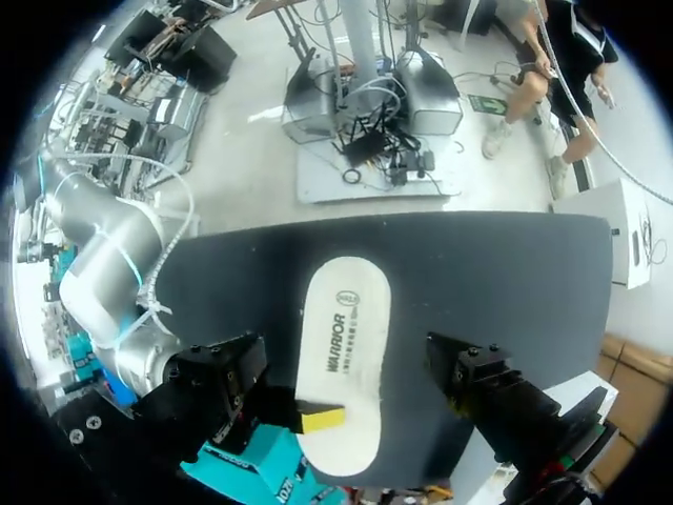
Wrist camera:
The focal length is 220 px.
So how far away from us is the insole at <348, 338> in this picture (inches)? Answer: 6.5 in
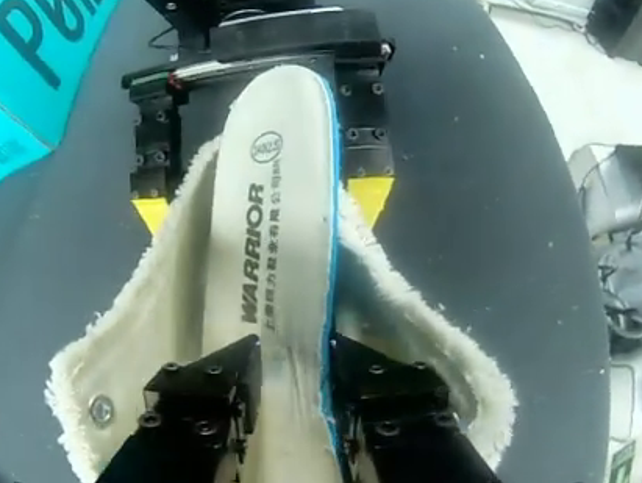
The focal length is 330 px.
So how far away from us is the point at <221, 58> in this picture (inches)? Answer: 4.9 in
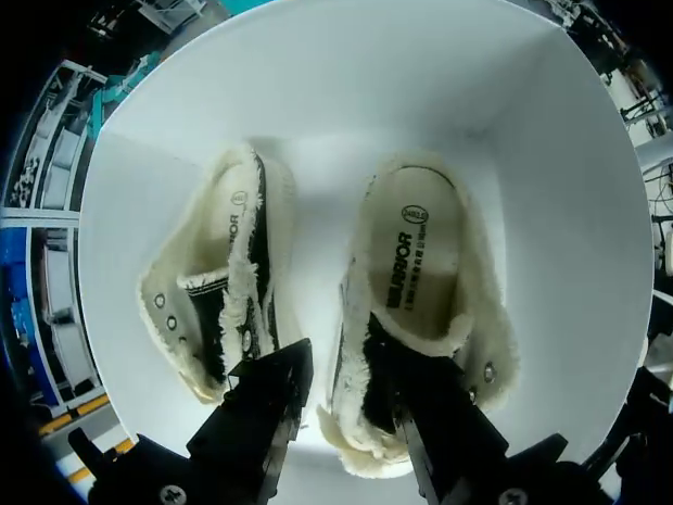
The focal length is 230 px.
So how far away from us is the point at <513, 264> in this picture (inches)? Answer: 5.6 in
